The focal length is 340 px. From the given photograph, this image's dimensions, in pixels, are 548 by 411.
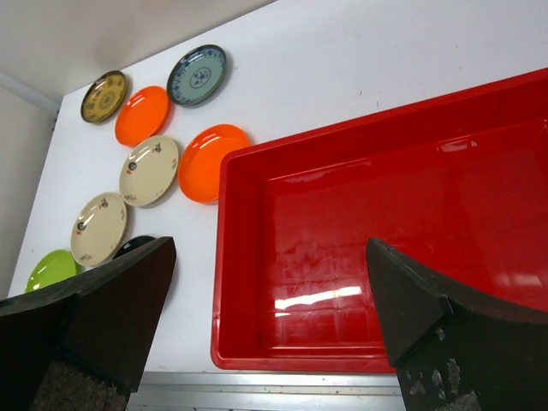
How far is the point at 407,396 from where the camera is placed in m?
0.100

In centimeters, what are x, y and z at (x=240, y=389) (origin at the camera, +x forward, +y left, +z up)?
(45.4, 5.6, -25.3)

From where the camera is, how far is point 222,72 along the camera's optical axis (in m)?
0.665

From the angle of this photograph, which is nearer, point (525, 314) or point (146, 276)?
point (525, 314)

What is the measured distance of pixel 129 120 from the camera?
0.759 m

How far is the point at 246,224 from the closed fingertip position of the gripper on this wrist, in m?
0.353

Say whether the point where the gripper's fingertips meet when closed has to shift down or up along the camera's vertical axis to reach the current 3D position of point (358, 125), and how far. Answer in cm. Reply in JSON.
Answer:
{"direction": "up", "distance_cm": 11.8}

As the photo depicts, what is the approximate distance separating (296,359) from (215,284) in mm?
137

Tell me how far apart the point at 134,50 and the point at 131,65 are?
5.1 cm

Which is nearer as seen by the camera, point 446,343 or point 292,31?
point 446,343

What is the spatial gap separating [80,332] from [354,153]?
0.439 m

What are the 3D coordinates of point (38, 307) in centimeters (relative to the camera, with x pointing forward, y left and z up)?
(7.3, 5.3, -2.3)

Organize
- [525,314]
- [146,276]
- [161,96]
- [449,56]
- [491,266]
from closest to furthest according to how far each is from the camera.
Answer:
[525,314]
[146,276]
[491,266]
[449,56]
[161,96]

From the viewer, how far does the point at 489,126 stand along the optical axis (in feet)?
1.384

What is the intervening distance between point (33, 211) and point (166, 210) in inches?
16.84

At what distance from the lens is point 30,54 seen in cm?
81.0

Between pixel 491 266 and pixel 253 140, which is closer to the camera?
pixel 491 266

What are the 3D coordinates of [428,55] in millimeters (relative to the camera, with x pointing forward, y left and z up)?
(505, -223, 224)

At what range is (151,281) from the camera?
12.7cm

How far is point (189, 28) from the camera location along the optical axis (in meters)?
0.755

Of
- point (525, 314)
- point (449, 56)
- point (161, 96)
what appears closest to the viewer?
point (525, 314)

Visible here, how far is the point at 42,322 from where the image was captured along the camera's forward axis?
2.81 inches

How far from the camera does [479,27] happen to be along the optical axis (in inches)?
19.14

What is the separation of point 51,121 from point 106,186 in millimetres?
421

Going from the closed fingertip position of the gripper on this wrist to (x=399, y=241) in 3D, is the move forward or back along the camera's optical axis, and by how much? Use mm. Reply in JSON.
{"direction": "forward", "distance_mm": 278}

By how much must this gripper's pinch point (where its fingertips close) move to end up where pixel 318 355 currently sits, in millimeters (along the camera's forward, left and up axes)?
(270, -52, -172)

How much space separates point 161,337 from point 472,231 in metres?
0.474
